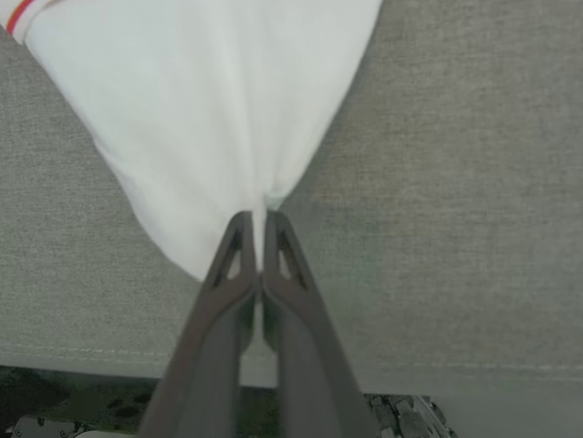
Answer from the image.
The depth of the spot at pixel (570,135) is 12.4 cm.
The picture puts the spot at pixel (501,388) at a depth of 13.5 cm.
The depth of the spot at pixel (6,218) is 16.4 cm.
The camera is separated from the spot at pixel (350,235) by 13.8 cm.
